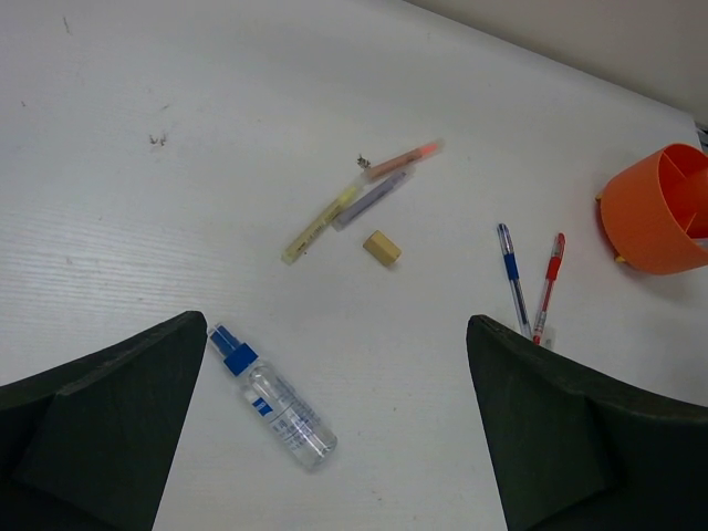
Input: Depth reading at pixel (443, 104)? Give it in cm.
Output: 51.9 cm
Input: Depth reading at pixel (308, 304)? Give it in cm.
Output: 38.2 cm
Input: Depth reading at pixel (497, 73)? Give it in cm.
Output: 57.4 cm
